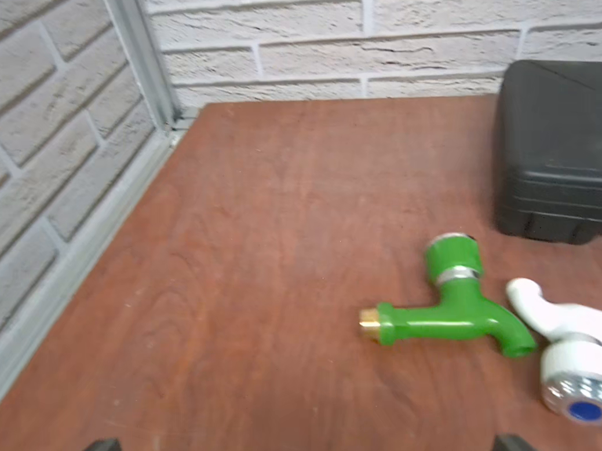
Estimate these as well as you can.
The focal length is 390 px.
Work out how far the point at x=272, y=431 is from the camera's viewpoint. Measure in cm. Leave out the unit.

25.4

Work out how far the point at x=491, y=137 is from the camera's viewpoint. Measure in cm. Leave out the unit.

44.1

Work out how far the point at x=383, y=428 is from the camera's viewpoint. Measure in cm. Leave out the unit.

24.4

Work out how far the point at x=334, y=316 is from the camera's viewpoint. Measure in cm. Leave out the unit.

30.4

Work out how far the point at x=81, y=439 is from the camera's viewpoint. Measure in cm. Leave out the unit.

27.3

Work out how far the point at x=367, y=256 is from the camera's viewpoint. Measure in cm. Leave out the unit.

33.9

